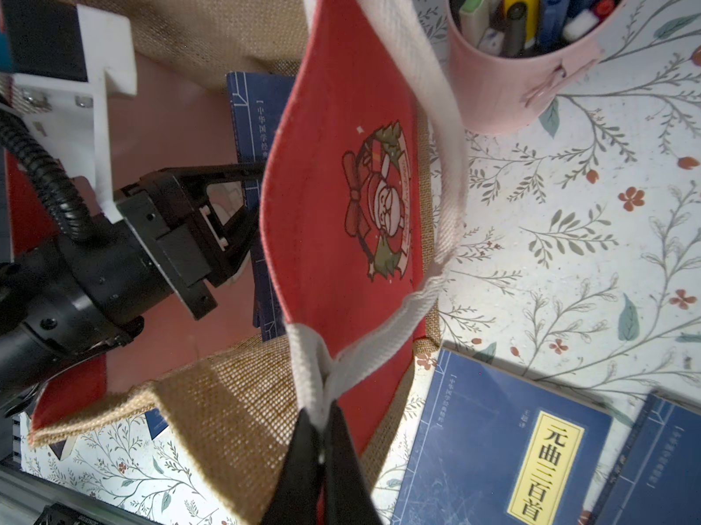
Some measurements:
(1) If you push the blue book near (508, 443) sideways from its left side, as seen from the camera, does it move away from the gripper or toward the gripper?
Solution: Away from the gripper.
(2) If this photo were cropped to just its right half, would most of the blue book survive the crop?
Solution: Yes.
